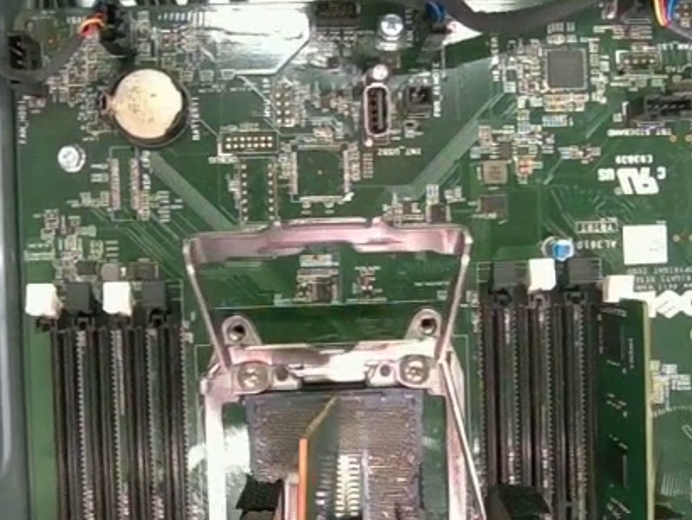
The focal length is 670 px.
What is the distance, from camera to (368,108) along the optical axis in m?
0.190

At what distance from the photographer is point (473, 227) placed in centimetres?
20.1

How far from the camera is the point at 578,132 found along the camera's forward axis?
201mm

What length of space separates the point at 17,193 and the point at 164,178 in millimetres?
44

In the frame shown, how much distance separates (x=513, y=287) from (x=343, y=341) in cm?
5.2

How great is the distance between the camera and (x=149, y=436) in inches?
7.77

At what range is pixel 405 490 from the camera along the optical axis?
0.197m

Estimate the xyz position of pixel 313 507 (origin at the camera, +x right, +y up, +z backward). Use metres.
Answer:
(-0.009, -0.064, -0.175)

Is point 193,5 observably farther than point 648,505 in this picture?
Yes

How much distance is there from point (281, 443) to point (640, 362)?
3.99 inches

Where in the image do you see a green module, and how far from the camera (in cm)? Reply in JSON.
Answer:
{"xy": [628, 427], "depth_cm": 17.8}

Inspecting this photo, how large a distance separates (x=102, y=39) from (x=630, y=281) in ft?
0.524

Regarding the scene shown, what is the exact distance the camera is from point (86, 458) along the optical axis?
0.197 m

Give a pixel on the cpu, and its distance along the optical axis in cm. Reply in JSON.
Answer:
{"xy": [350, 509], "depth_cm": 19.5}

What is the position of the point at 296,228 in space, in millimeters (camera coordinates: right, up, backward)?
(-15, 9, -200)

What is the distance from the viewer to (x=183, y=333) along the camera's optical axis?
0.199 meters

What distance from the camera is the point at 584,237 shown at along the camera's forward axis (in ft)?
0.662

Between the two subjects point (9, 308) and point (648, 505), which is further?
point (9, 308)

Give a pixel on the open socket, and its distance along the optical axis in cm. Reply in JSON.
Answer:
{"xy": [404, 431], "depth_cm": 19.6}
